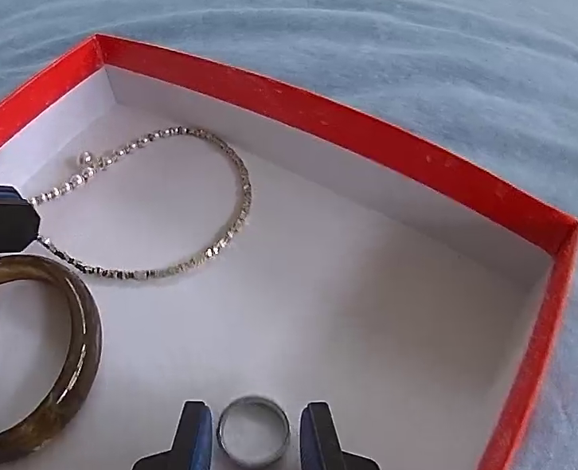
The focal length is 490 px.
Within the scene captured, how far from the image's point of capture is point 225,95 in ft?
0.586

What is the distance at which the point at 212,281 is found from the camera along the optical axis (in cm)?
15.9

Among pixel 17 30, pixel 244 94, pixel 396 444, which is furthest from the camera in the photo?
pixel 17 30

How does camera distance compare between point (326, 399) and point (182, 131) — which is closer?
point (326, 399)

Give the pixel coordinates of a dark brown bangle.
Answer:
[60, 390]

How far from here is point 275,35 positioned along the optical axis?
9.94 inches

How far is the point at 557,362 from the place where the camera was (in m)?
0.138

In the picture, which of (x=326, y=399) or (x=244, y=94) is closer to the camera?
(x=326, y=399)

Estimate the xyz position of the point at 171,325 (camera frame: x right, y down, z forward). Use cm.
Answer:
(-3.7, 2.8, 14.9)

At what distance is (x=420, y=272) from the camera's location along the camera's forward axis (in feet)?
0.518

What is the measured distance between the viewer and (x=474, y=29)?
0.885ft

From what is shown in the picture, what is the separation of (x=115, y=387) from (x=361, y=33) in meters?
0.218

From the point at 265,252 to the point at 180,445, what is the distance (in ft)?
0.274

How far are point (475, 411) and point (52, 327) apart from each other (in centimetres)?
13.6

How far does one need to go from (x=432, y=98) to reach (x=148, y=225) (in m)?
0.140

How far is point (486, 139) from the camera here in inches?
7.96

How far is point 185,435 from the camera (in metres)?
0.096

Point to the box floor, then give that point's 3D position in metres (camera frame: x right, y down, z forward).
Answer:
[220, 218], at (-0.024, -0.006, 0.175)

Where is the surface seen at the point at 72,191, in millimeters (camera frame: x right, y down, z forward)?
(-86, -19, 183)

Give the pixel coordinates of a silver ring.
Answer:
[254, 430]
